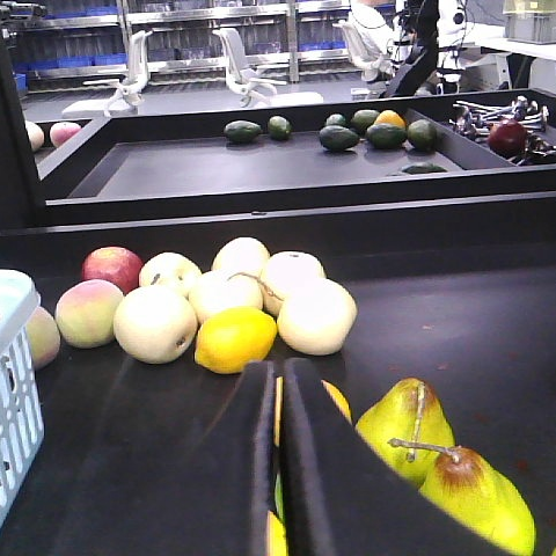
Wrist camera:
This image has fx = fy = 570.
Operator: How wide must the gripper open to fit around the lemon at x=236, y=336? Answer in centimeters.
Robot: Roughly 7.2 cm
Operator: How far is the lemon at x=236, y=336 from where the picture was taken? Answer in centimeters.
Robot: Roughly 57.5 cm
